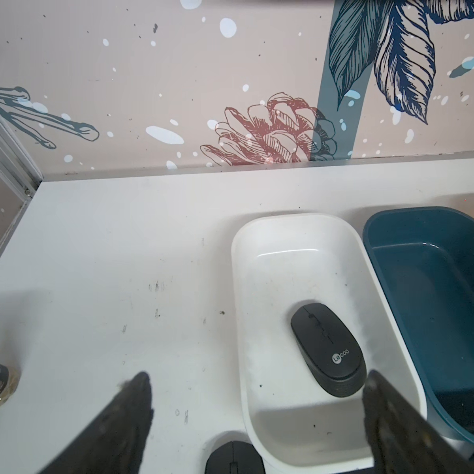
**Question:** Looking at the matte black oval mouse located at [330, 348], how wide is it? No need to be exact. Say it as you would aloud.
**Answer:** fifty-nine millimetres

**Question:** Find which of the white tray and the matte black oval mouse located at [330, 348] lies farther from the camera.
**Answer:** the white tray

